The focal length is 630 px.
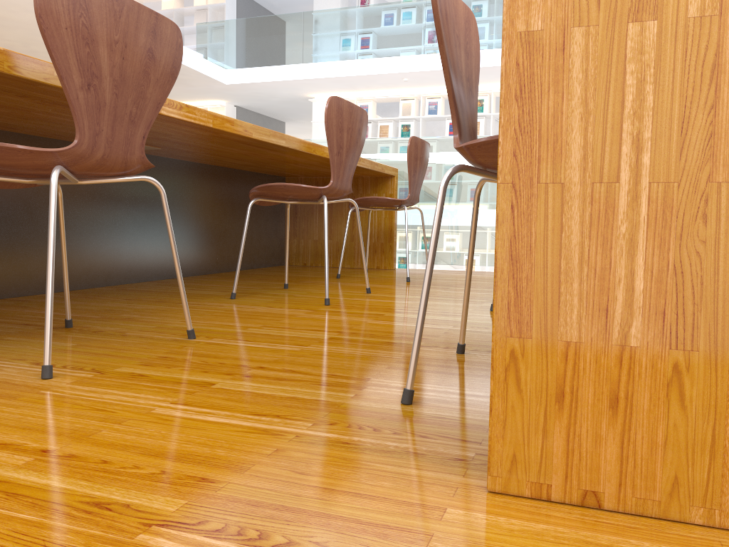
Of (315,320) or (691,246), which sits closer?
(691,246)

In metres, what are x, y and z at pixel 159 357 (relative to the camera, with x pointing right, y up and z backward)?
(-0.40, -0.17, -1.24)

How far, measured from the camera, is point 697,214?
0.56 meters

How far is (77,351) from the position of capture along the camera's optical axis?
129cm

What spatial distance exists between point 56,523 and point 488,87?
31.4 feet

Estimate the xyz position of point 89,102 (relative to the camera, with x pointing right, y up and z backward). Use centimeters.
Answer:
(-51, 31, -116)

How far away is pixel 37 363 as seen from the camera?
1176 millimetres

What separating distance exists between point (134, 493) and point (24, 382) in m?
0.53

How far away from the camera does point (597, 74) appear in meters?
0.58

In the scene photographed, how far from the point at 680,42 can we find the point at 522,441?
1.30ft

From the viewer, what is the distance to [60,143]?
7.56 ft

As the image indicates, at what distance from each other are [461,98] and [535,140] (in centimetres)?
51

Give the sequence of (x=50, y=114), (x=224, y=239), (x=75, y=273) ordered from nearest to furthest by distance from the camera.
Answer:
(x=50, y=114) < (x=75, y=273) < (x=224, y=239)

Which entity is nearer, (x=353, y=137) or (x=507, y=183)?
(x=507, y=183)

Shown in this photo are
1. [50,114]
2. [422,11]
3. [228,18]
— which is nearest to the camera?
[50,114]

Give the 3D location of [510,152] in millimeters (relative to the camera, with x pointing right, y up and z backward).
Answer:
(141, 117, -610)

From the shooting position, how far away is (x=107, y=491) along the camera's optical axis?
0.63 meters

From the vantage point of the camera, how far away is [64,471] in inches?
26.5

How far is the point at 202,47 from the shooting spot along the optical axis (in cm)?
974

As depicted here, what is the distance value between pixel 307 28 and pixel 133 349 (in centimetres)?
865

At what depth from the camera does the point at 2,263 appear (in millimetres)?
2099

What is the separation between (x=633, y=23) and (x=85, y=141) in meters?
0.97
